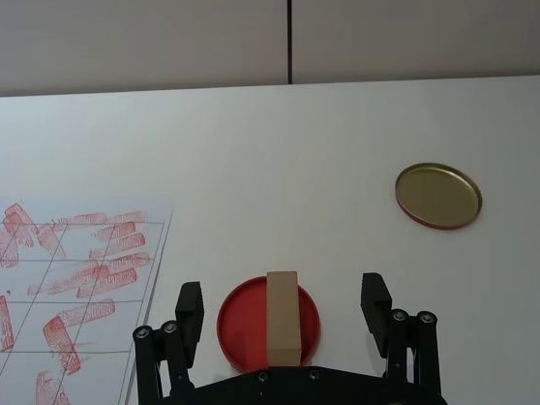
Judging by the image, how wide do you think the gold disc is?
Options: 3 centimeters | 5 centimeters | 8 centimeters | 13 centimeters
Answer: 8 centimeters
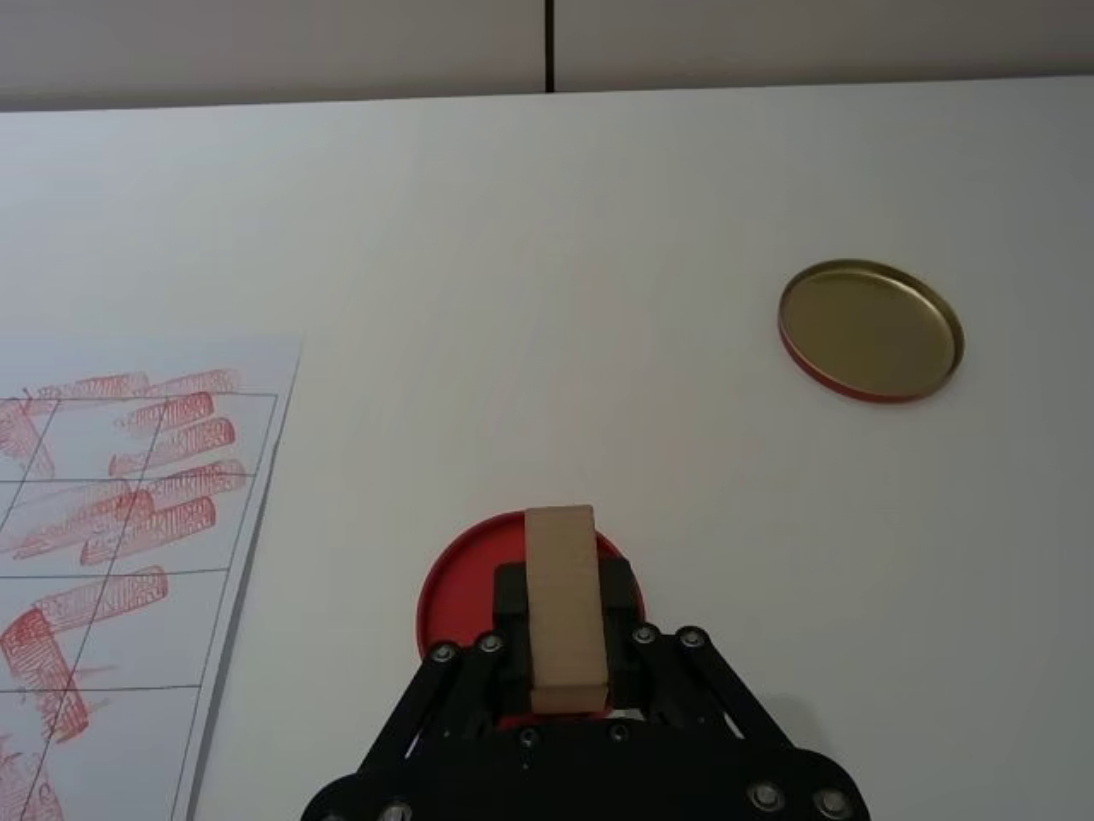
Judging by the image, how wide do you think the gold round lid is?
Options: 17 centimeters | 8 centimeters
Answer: 8 centimeters
